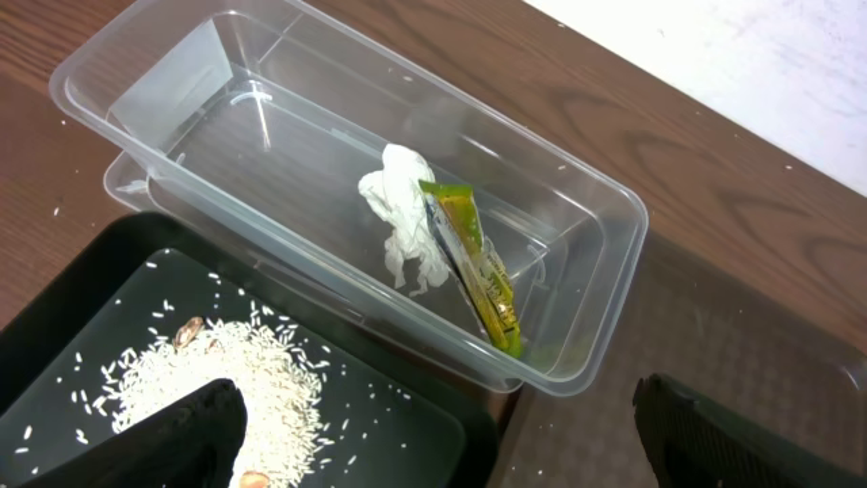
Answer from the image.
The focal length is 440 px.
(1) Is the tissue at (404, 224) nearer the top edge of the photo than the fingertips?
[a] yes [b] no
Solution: a
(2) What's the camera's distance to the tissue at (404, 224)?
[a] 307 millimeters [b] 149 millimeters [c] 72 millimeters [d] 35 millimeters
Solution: a
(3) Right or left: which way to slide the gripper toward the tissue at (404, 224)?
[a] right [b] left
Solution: b
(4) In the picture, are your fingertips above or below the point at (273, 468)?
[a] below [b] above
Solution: b
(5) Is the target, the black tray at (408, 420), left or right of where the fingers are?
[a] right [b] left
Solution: b
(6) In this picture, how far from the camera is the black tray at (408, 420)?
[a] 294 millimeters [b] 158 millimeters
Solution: a
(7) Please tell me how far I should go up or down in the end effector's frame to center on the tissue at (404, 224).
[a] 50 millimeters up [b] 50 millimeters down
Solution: b
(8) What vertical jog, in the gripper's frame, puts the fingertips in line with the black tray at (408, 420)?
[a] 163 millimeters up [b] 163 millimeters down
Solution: b
